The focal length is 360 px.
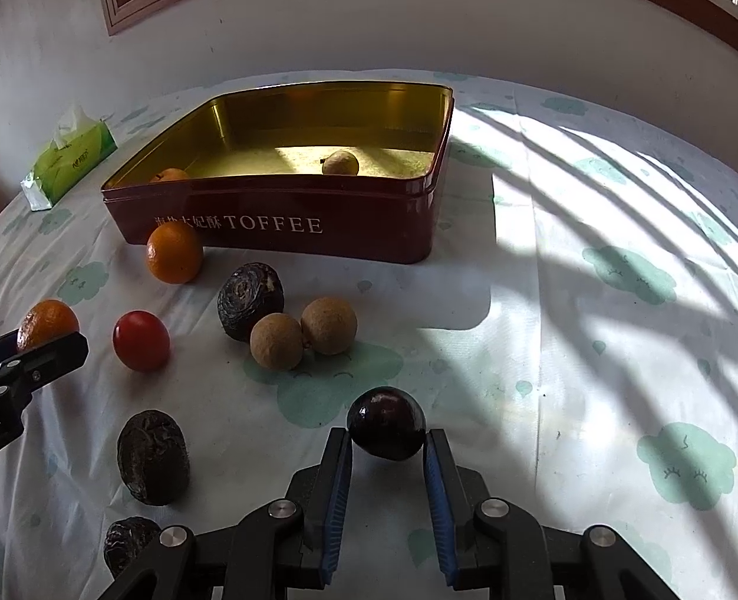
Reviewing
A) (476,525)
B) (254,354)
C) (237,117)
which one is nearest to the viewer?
(476,525)

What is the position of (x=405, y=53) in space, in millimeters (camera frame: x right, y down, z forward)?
(58, -446, 540)

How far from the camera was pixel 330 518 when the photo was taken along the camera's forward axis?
0.222 feet

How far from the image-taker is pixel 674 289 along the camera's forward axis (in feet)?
0.57

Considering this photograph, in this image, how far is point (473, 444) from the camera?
12.7 cm

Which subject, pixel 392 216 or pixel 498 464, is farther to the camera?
pixel 392 216

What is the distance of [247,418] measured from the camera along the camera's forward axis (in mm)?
141

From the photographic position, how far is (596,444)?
0.12 metres

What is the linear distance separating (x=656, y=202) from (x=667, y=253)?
80 mm

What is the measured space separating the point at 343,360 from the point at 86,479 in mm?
144

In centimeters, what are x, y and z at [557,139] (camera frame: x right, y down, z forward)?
(18.7, -17.0, 30.8)

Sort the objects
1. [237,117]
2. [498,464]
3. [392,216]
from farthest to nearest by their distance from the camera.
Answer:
[237,117], [392,216], [498,464]

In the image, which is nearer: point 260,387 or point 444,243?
point 260,387

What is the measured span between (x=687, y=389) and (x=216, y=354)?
24.1 centimetres

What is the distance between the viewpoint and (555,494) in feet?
0.36

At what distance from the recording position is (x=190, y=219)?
202mm

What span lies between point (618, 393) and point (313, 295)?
0.16 m

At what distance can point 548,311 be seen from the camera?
0.17 meters

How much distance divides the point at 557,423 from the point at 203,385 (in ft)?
0.52

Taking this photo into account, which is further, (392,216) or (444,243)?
(444,243)

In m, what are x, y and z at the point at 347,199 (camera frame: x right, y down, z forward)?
(-0.011, -0.049, 0.171)

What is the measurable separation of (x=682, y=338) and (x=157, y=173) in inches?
15.80

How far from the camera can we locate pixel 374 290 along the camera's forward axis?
183 mm
